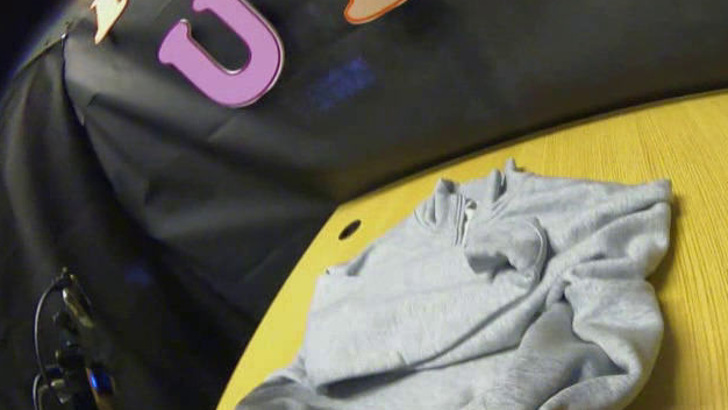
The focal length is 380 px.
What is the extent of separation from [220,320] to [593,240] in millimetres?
972

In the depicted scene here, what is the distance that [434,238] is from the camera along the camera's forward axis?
47.2 centimetres

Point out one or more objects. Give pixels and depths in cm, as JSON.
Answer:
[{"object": "sweatshirt", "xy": [469, 312], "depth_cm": 30.0}]

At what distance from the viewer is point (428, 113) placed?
2.015 ft

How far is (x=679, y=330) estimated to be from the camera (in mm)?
176

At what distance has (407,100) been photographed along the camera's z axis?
614 millimetres

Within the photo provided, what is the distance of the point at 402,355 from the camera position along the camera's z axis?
318 millimetres

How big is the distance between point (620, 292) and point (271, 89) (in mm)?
654

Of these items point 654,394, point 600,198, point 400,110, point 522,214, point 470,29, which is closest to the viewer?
point 654,394

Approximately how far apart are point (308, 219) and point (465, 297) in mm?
551

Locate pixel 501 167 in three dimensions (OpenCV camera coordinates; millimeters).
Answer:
(214, -72, 566)

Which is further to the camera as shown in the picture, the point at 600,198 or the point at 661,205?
the point at 600,198

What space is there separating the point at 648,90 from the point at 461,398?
1.737 feet

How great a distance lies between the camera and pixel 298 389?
0.372 m

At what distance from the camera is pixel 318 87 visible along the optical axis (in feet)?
2.100

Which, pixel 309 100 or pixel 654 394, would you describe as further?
pixel 309 100

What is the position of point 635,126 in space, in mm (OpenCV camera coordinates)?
(374, -152, 434)

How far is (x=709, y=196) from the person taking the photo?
0.249m
